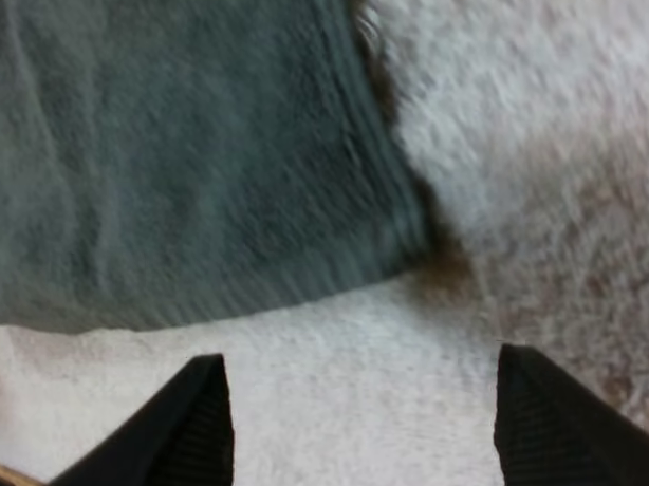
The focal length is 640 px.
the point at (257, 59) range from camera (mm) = 160
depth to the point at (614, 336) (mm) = 116
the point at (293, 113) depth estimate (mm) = 155
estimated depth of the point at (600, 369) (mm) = 120
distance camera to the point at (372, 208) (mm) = 146
